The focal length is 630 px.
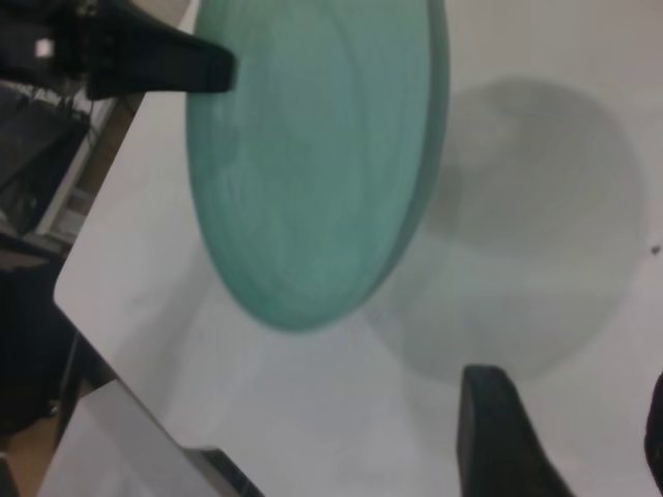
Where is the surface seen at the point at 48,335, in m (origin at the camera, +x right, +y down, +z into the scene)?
(-0.902, 0.268, 2.063)

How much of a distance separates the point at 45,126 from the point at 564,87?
1.302 m

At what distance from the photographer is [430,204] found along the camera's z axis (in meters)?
0.448

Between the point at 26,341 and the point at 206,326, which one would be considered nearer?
the point at 206,326

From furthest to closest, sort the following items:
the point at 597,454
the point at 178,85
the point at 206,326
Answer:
the point at 206,326
the point at 178,85
the point at 597,454

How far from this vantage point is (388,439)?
15.84 inches

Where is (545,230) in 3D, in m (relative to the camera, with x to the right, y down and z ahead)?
(0.131, -0.014, 0.380)

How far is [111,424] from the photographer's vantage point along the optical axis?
1.458m

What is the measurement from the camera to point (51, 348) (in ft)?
6.813

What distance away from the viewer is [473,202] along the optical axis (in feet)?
1.394

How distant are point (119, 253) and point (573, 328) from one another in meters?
0.583

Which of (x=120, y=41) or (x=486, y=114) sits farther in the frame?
(x=486, y=114)

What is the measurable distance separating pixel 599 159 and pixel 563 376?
0.426ft

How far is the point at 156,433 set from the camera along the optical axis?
1.322 meters

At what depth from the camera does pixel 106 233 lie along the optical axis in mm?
827

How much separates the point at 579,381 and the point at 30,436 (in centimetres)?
228.5

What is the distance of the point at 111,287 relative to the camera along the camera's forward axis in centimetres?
76.0

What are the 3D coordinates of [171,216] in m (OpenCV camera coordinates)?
(-0.176, -0.042, 0.719)

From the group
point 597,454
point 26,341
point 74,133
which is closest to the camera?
point 597,454

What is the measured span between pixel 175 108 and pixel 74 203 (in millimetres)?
786

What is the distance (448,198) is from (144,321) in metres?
0.381

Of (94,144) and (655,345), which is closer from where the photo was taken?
(655,345)

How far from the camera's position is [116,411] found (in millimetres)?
1465
